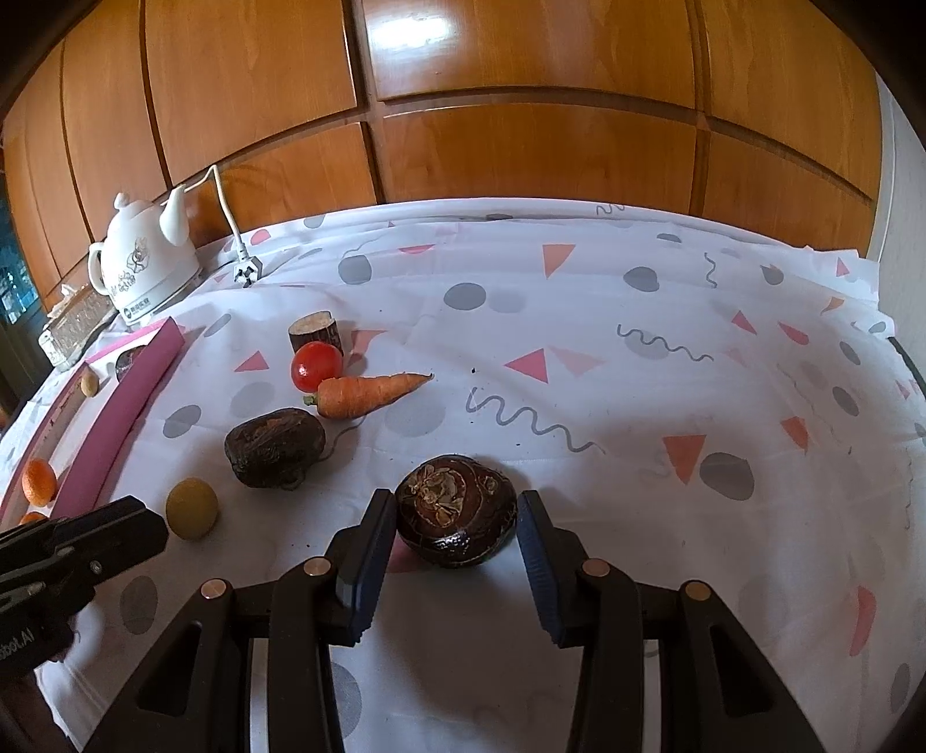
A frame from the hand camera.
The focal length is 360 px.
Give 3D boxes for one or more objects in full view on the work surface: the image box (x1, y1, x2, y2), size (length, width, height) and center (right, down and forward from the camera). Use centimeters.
1. dark brown wrinkled vegetable: [225, 408, 326, 489], [4.7, 2.9, 2.3], [-7.9, 3.4, 13.6] cm

